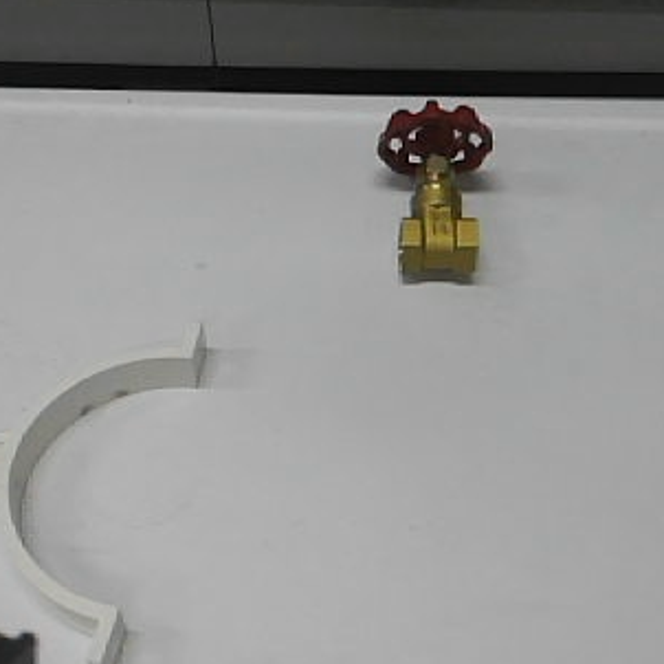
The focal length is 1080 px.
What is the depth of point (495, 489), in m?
0.43
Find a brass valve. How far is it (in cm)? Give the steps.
Pixel: (432, 146)
Edges: (435, 102), (435, 273)
Size in the image = 273 − 102 = 171 px
Physical size ≈ 7.5 cm
Distance = focal length × physical size / size in the image = 1080 × 7.5 / 171 = 47.4 cm
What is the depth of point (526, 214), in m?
0.51
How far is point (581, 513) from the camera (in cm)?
42.0
